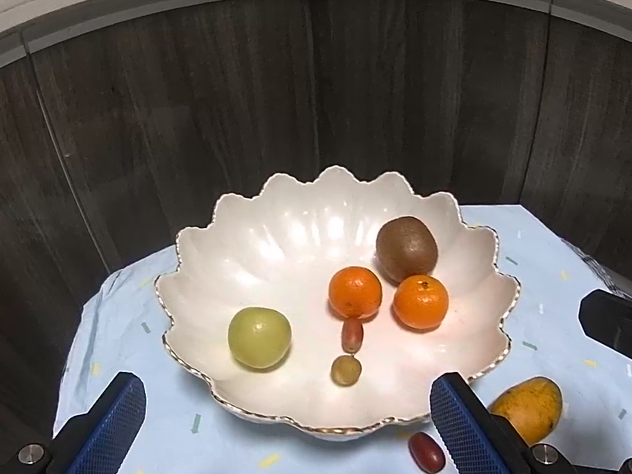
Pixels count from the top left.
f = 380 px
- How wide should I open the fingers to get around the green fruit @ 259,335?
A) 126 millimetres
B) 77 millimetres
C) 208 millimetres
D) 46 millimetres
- D
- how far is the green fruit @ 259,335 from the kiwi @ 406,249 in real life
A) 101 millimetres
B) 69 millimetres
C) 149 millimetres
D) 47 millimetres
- C
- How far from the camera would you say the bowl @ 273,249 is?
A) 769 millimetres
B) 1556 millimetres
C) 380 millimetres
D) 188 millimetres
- C
